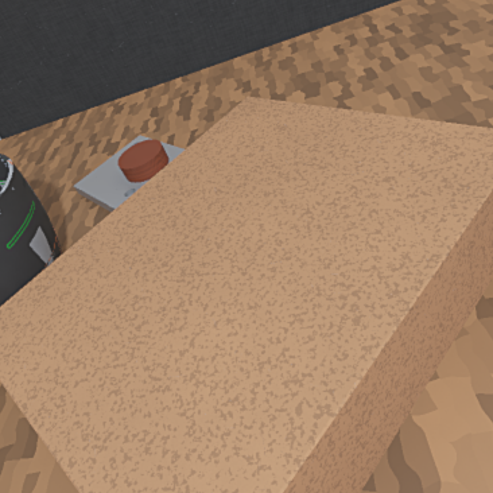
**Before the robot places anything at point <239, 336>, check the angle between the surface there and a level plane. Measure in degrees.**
0

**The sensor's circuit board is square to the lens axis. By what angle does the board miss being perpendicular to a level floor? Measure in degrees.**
42

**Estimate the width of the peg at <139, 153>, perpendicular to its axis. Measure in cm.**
4.5

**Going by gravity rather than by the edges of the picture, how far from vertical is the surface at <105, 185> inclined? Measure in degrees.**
90

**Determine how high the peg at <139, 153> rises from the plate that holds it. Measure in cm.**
1.6

